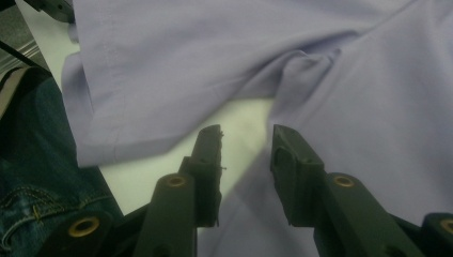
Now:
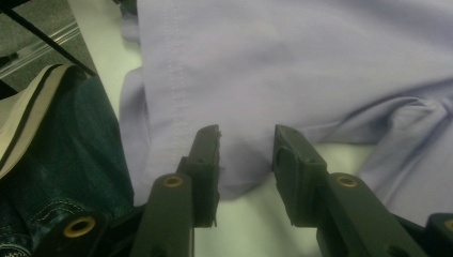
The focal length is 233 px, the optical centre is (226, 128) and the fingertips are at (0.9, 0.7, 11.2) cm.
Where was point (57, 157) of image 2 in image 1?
[19, 152]
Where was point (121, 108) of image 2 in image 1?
[63, 85]
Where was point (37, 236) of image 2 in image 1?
[2, 220]
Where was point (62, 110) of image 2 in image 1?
[23, 109]
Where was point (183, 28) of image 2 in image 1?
[116, 14]
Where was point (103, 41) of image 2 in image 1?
[54, 44]
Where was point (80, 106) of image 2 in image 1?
[41, 103]
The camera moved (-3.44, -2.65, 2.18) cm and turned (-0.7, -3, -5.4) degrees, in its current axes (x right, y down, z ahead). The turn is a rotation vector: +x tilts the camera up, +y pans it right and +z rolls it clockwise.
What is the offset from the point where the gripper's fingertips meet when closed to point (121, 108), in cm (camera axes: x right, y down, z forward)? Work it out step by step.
In image 1: (63, 85)
Lens distortion: small
Corrected for the turn = (63, 85) rotated by (0.7, 3, 5.4) degrees = (85, 69)
Disparity in y = 69 - 108 = -39 px
Pixels from centre = 69 - 128 = -59 px
Depth = (focal length × move down - pixels from centre × move ahead) / disparity = (233 × (-2.65) - (-59) × 2.18) / (-39) = (-617.45 - (-128.62)) / (-39) = -488.83 / (-39) = 12.5 cm
Right of the camera = (x - centre x) × depth / focal length = (121 - 226) × 12.5 / 233 = -5.6 cm
Down from the camera = (y - centre y) × depth / focal length = (108 - 128) × 12.5 / 233 = -1.1 cm
Offset = (right, down, depth) - fingertips = (-5.6, -1.1, 12.5) - (0.9, 0.7, 11.2) = (-6.5, -1.8, 1.3) cm
Between the fingers? no
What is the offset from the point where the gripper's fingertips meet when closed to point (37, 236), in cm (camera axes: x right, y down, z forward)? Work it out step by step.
In image 1: (2, 220)
Lens distortion: small
Corrected for the turn = (2, 220) rotated by (0.7, 3, 5.4) degrees = (18, 193)
Disparity in y = 193 - 236 = -43 px
Pixels from centre = 193 - 128 = 65 px
Depth = (focal length × move down - pixels from centre × move ahead) / disparity = (233 × (-2.65) - 65 × 2.18) / (-43) = (-617.45 - 141.7) / (-43) = -759.15 / (-43) = 17.7 cm
Right of the camera = (x - centre x) × depth / focal length = (37 - 226) × 17.7 / 233 = -14.4 cm
Down from the camera = (y - centre y) × depth / focal length = (236 - 128) × 17.7 / 233 = 8.2 cm
Offset = (right, down, depth) - fingertips = (-14.4, 8.2, 17.7) - (0.9, 0.7, 11.2) = (-15.3, 7.5, 6.5) cm
Between the fingers? no
